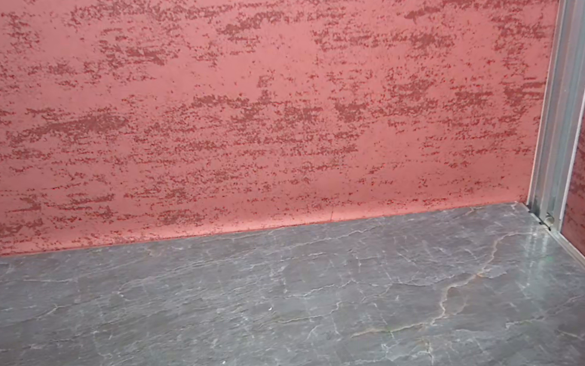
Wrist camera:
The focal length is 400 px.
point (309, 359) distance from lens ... 29.3 cm
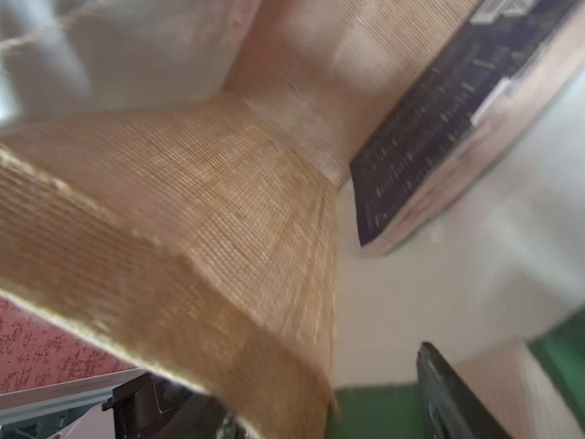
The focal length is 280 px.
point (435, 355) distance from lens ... 8.4 cm
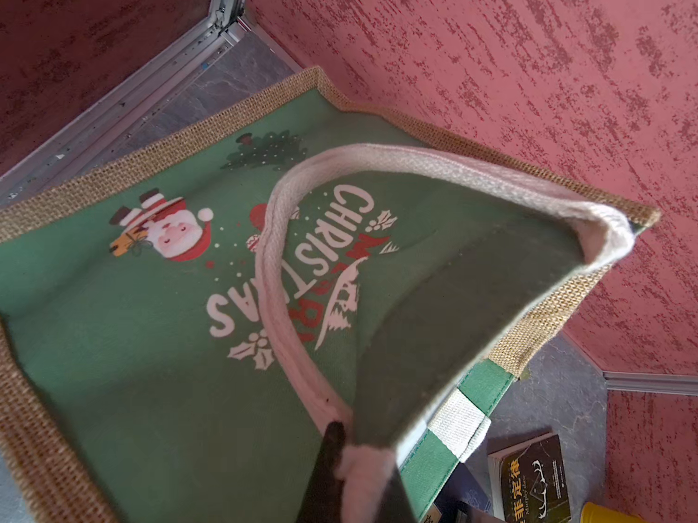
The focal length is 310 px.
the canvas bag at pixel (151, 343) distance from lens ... 15.3 cm
